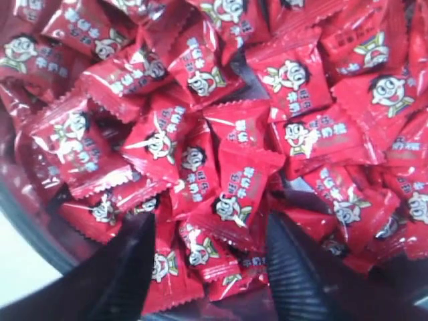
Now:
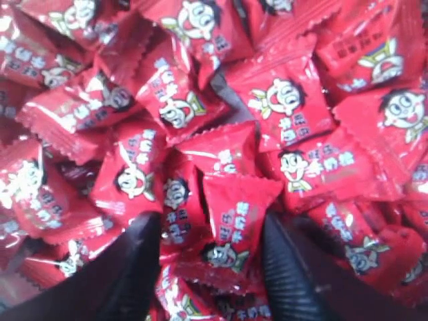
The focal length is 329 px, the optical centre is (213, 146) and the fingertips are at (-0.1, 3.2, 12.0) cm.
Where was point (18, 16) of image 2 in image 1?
out of view
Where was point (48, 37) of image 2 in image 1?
[104, 13]
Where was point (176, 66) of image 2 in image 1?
[204, 45]
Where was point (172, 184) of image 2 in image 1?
[191, 151]
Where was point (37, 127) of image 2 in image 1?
[92, 92]
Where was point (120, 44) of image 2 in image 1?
[162, 22]
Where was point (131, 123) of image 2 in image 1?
[166, 97]
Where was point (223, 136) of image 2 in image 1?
[240, 110]
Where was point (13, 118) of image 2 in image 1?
[64, 77]
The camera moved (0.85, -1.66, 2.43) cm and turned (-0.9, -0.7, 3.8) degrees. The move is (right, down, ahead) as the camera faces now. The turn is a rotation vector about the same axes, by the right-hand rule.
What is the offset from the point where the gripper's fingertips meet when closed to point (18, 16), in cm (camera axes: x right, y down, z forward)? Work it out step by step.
Match in image 1: out of view, so can't triangulate
Depth by eye ~ 10.5 cm
Right of the camera = (x - centre x) * depth / focal length = (18 - 213) * 10.5 / 329 = -6.2 cm
Down from the camera = (y - centre y) * depth / focal length = (16 - 146) * 10.5 / 329 = -4.1 cm
Offset = (right, down, depth) - fingertips = (-6.2, -4.1, 10.5) - (-0.1, 3.2, 12.0) = (-6.1, -7.3, -1.5) cm
Between the fingers? no
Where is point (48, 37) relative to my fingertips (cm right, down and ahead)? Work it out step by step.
Match in image 1: (104, 13)
Lens distortion: small
With the camera's turn undone = (104, 13) rotated by (0.9, 0.7, -3.8) degrees = (99, 15)
Shift in x = 99 - 48 = 51 px
Pixels from centre = 99 - 213 = -114 px
Depth = (focal length * move right - pixels from centre * move ahead) / shift = (329 * 0.85 - (-114) * 2.43) / 51 = (279.65 - (-277.02)) / 51 = 556.67 / 51 = 10.9 cm
Right of the camera = (x - centre x) * depth / focal length = (48 - 213) * 10.9 / 329 = -5.5 cm
Down from the camera = (y - centre y) * depth / focal length = (37 - 146) * 10.9 / 329 = -3.6 cm
Offset = (right, down, depth) - fingertips = (-5.5, -3.6, 10.9) - (-0.1, 3.2, 12.0) = (-5.4, -6.8, -1.1) cm
Between the fingers? no
